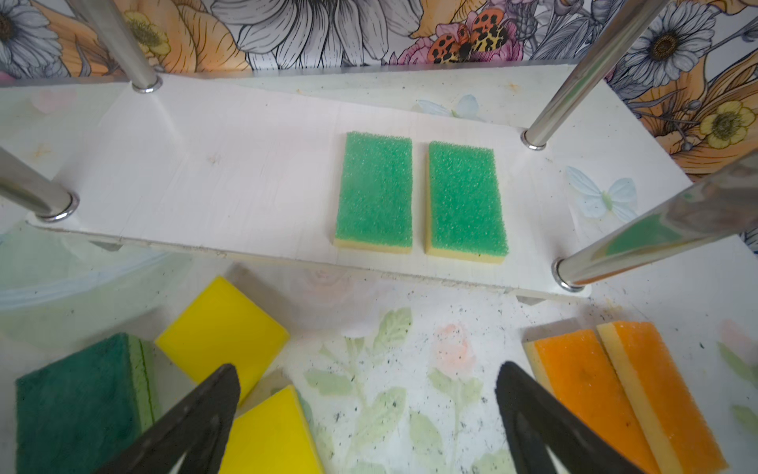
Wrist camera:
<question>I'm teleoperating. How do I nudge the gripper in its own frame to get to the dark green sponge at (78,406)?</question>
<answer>left: 20.8 cm; down: 10.5 cm; forward: 5.9 cm</answer>
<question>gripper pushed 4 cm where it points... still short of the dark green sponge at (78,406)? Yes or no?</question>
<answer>yes</answer>
